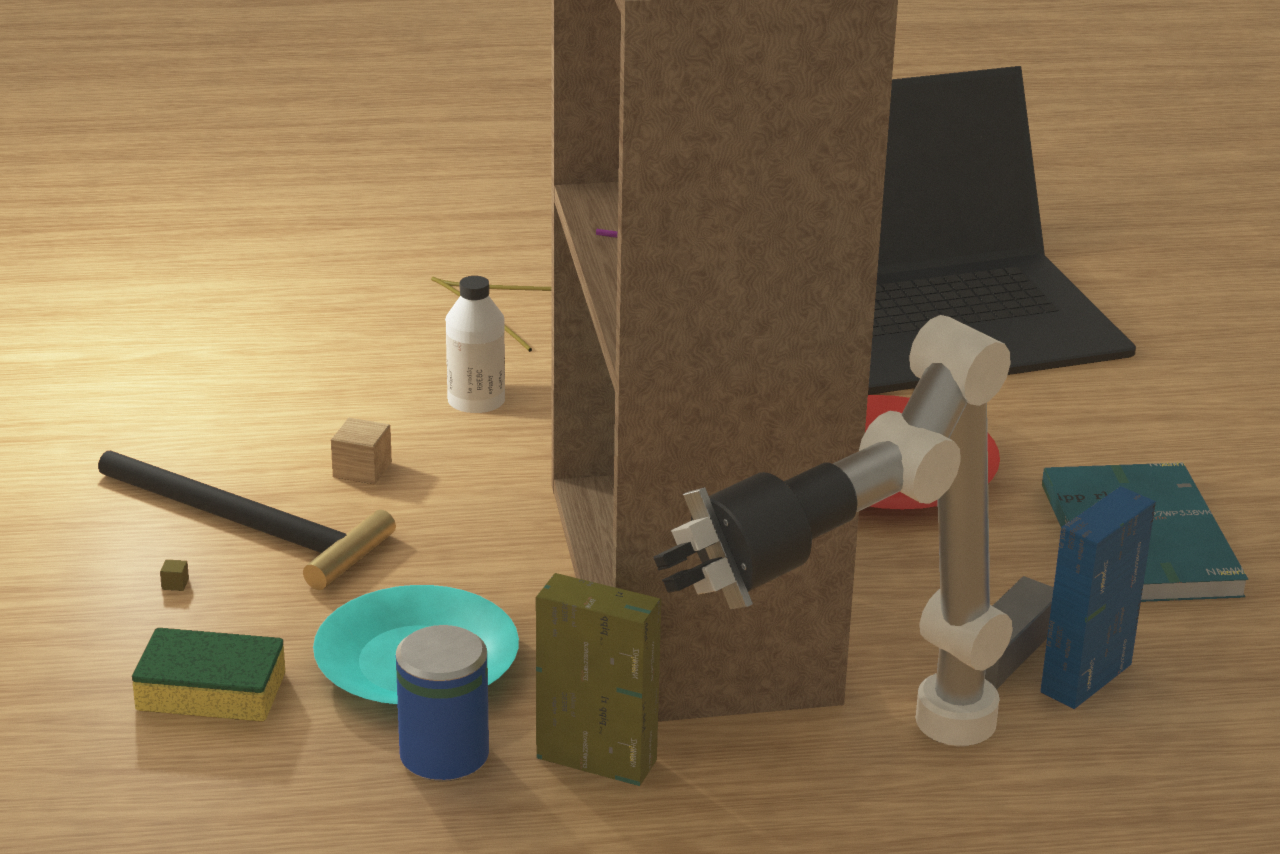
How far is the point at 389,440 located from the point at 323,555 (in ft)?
0.684

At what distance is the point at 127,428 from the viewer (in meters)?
2.471

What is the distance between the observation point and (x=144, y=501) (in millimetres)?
2353

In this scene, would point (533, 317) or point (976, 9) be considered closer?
point (533, 317)

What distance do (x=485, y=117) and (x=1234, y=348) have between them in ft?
3.415

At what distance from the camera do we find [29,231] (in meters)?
2.855

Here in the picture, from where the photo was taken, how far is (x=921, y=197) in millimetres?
2787

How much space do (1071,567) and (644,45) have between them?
60.2 centimetres

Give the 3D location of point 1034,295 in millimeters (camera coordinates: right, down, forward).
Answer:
(444, -148, 2734)

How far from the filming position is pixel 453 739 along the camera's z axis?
1.969m

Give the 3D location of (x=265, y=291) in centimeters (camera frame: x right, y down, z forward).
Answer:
(-42.1, -15.2, 273.5)

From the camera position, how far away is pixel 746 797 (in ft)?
6.510

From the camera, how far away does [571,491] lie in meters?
2.352

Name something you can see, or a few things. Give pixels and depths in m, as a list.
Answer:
- cube [361,450]: 2.370 m
- sponge [209,674]: 2.053 m

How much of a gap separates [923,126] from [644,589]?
0.978 meters

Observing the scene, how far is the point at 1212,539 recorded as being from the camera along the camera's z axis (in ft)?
7.523

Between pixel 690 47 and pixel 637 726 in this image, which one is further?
pixel 637 726

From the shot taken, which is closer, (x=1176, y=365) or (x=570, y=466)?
(x=570, y=466)
